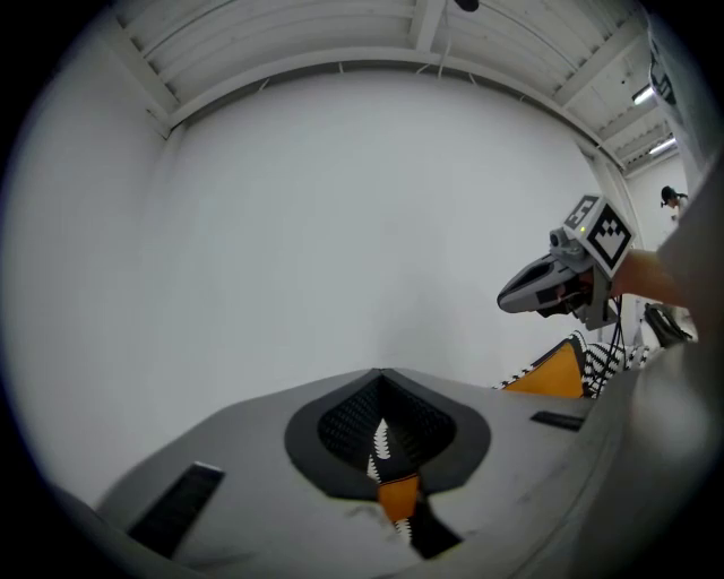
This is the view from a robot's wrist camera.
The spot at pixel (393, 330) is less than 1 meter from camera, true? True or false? True
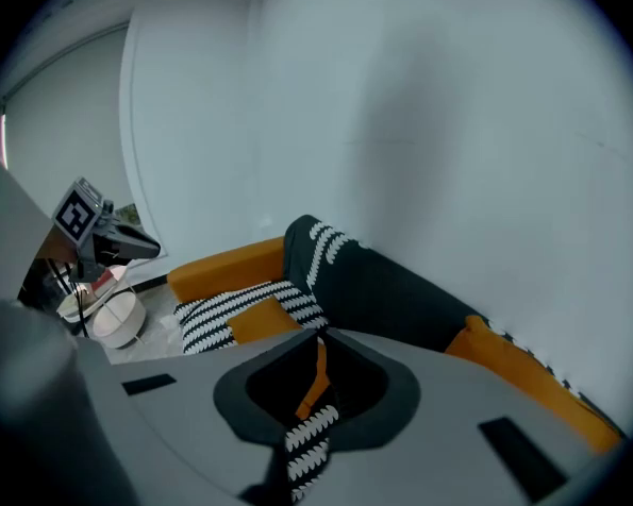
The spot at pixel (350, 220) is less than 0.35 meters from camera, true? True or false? False
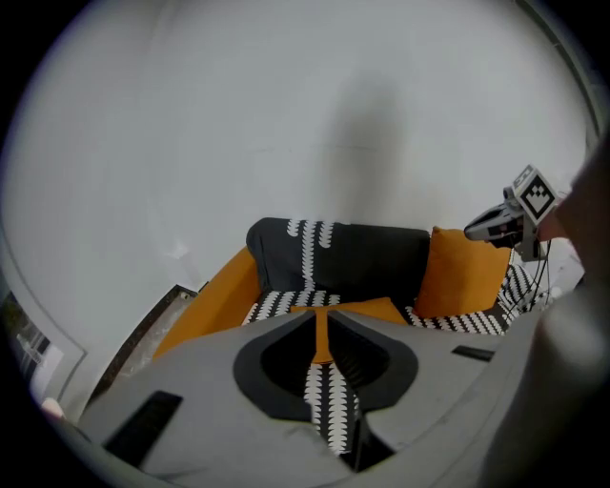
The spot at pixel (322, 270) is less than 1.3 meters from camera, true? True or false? True
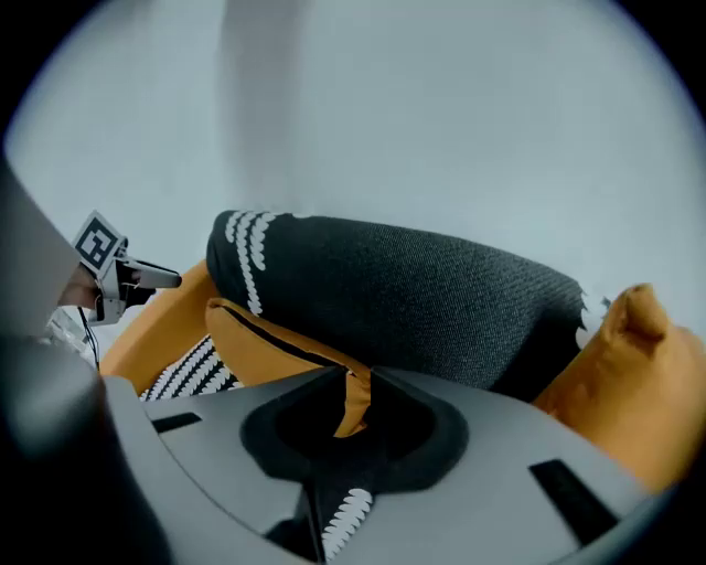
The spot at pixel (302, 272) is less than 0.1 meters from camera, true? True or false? False
